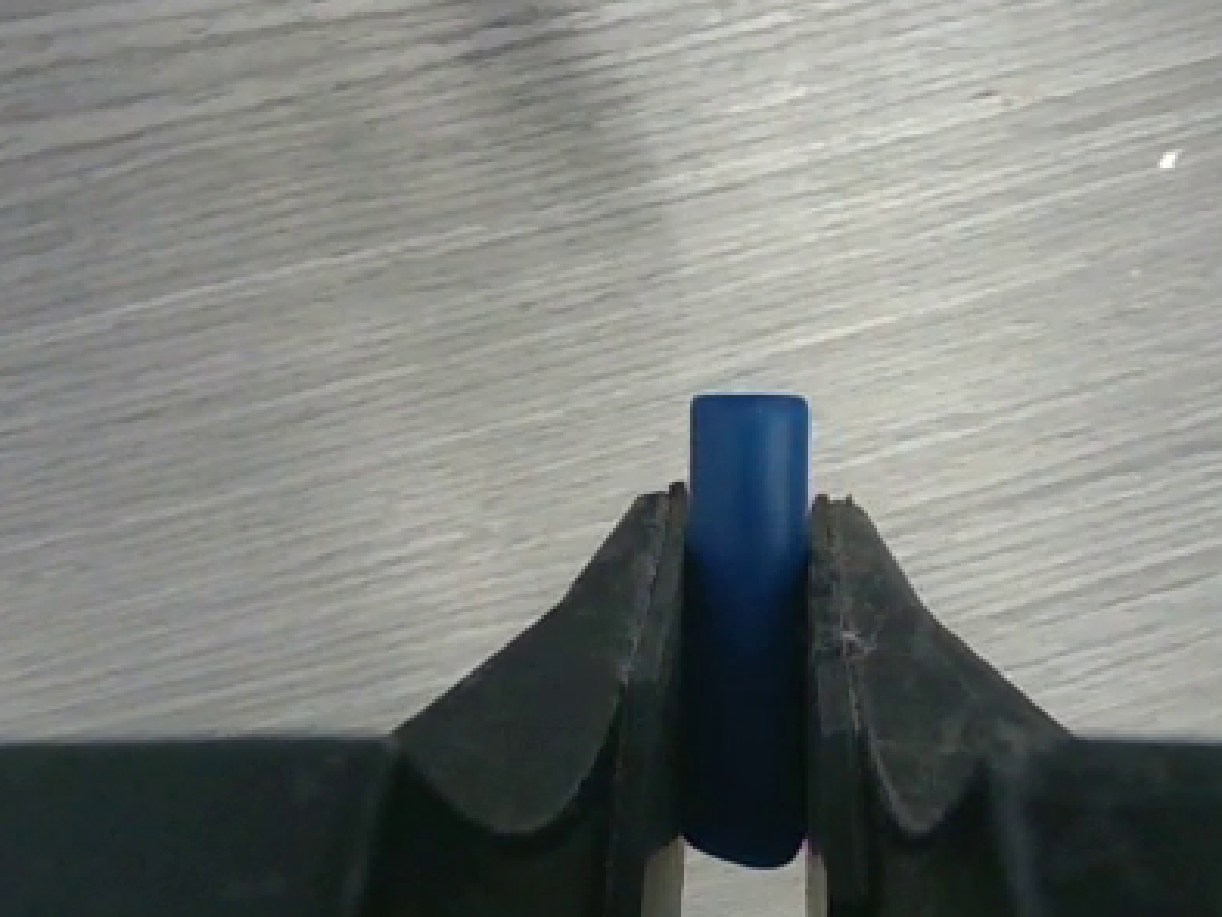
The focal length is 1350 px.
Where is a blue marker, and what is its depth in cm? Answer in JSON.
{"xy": [747, 430], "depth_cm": 11.8}
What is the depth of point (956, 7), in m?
0.18
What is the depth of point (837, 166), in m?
0.19
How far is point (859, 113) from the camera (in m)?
0.19
